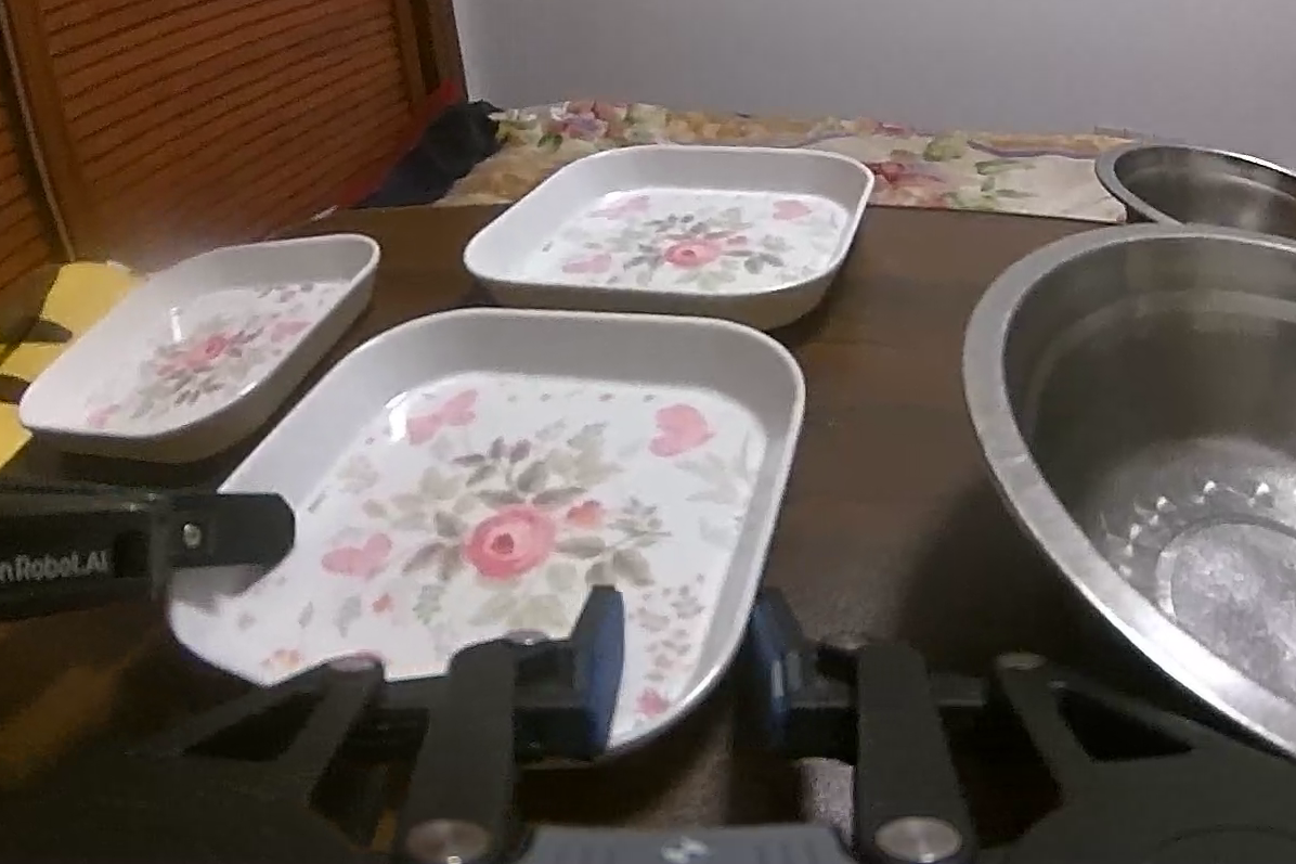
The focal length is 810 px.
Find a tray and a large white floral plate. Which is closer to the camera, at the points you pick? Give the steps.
Tray: at (728, 233), depth ≈ 32.9 cm
Large white floral plate: at (198, 356), depth ≈ 29.5 cm
Compare the depths: 29.5 < 32.9
Closer to the camera: large white floral plate
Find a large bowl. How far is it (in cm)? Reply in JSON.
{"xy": [1288, 473], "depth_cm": 17.8}
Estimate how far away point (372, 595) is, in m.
0.17
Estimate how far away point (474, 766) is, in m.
0.07
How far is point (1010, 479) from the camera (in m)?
0.12
